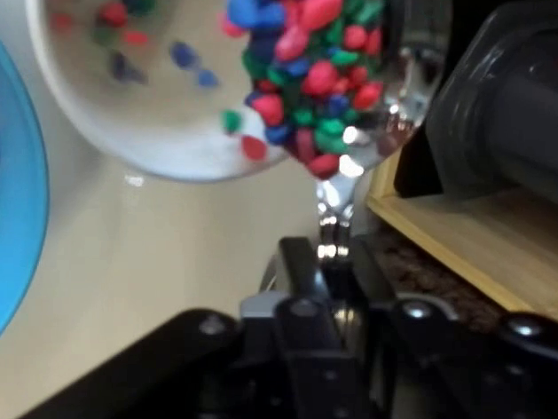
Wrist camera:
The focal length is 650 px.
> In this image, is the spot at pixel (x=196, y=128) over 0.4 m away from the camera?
No.
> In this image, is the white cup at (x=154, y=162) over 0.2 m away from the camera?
No.
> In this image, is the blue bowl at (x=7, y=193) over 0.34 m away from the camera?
No.
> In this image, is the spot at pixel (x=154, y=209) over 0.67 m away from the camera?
No.
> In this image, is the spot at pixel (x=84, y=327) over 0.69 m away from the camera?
No.
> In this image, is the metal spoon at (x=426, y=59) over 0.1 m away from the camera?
Yes.
